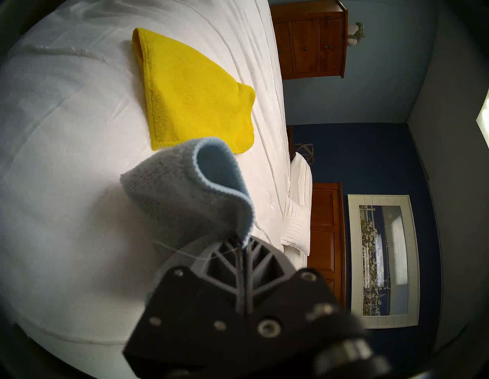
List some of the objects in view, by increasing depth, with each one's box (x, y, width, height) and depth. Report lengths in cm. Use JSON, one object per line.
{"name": "yellow cloth", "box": [132, 28, 123, 125], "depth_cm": 21.0}
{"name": "white pillow", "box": [281, 197, 30, 59], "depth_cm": 122.2}
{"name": "wooden dresser", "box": [270, 0, 78, 79], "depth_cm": 137.5}
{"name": "white pillow", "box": [289, 153, 23, 57], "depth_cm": 151.3}
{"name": "framed picture", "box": [348, 195, 72, 133], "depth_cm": 153.9}
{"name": "wooden dresser", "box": [307, 183, 39, 125], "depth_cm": 178.8}
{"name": "framed picture", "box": [293, 144, 21, 22], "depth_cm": 212.9}

